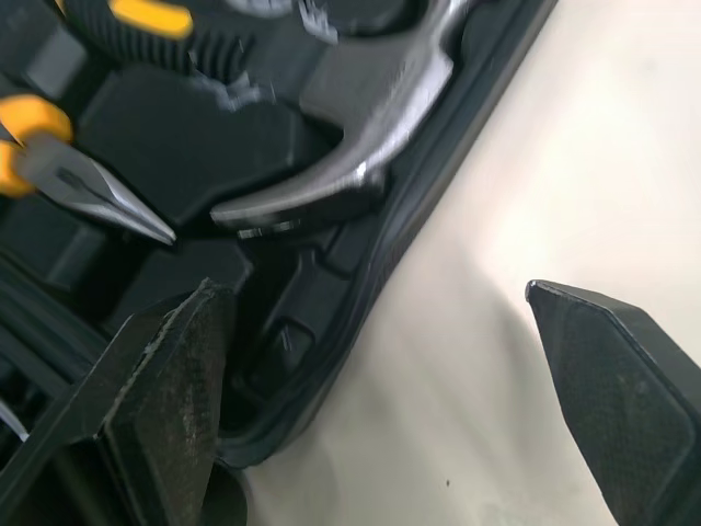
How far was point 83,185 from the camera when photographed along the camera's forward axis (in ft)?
0.44

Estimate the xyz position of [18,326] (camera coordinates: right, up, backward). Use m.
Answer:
(-0.101, -0.018, -0.128)

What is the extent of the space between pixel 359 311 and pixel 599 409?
0.197ft

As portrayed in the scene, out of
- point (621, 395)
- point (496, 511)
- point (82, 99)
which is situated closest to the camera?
point (621, 395)

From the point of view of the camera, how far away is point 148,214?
0.13m

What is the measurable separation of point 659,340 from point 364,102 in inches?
3.52

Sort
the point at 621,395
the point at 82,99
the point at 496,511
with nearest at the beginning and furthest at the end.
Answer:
the point at 621,395
the point at 496,511
the point at 82,99

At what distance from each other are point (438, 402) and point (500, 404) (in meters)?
0.02

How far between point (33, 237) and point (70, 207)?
17mm

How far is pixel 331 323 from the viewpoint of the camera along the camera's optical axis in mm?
115

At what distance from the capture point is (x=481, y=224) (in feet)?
0.43

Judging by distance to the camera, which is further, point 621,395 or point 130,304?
point 130,304

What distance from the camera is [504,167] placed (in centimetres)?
13.3

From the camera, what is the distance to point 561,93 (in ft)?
0.44

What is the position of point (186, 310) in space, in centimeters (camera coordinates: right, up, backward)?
(-2.8, -0.8, -7.3)

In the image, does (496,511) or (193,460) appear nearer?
(193,460)

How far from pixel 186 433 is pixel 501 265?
9.6 cm

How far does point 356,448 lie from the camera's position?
0.12 m

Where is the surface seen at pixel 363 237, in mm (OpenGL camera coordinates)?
(3, 8, -117)

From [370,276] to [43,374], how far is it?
0.10 meters

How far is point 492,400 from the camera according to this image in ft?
0.39

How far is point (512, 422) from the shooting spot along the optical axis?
116 millimetres

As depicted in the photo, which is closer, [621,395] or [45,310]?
[621,395]
